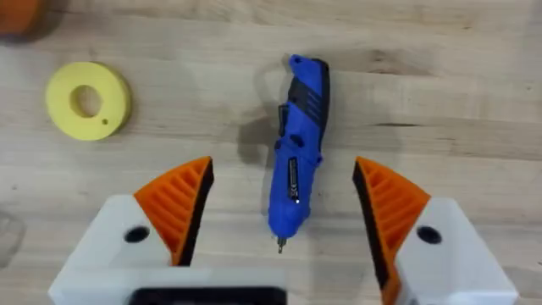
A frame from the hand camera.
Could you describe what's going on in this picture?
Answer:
A gripper with orange ribbed fingers on white mounts is held over a pale wooden surface. A blue and black power screwdriver lies between the fingers, and a yellow ring sits off to the left. Parts of an orange object and a clear-looking item show at the left edge.
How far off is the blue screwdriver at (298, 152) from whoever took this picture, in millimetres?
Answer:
334 mm.
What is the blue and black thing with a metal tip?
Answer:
It is a power screwdriver.
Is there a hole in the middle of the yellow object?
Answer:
Yes, the yellow object has a round hole in it.
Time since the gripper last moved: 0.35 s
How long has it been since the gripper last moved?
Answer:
0.35 s
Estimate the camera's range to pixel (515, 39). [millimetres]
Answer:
355 mm.
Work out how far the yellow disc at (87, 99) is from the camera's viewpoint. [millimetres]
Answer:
361 mm.
